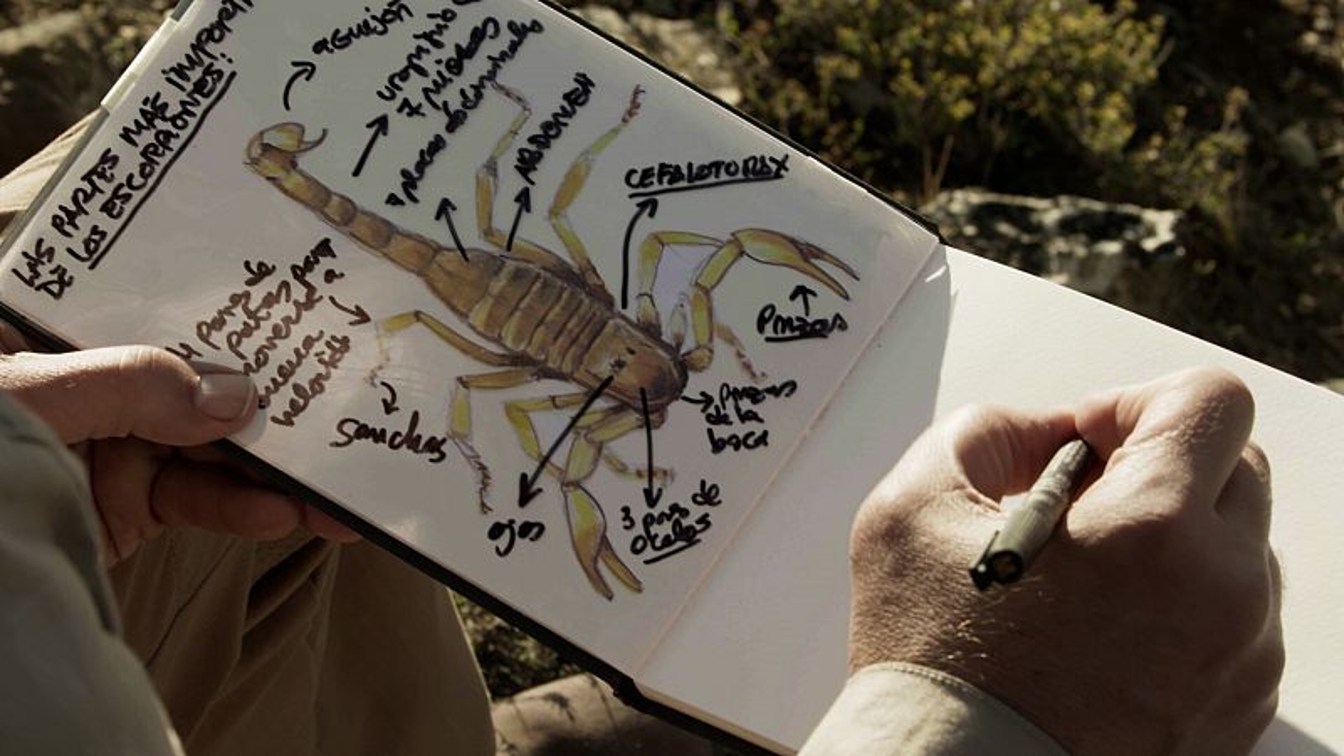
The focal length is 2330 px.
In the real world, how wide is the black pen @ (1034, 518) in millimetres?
Somewhere near 11 millimeters.
